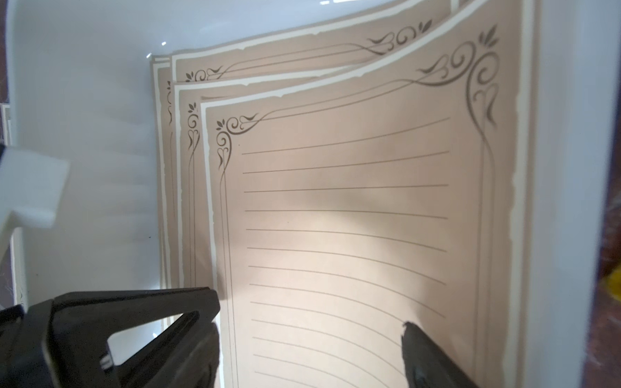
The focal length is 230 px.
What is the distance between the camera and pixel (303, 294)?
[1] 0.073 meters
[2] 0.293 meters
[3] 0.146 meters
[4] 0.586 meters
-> 3
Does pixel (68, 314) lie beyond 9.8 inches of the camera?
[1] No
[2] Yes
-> 1
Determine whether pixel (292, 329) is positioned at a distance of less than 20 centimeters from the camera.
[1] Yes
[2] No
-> 1
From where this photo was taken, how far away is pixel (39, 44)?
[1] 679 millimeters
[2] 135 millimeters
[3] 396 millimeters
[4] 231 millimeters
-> 2
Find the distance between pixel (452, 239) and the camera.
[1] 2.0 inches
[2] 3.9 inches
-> 2
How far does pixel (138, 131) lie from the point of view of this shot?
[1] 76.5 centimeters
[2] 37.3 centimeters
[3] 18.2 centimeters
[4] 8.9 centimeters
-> 3
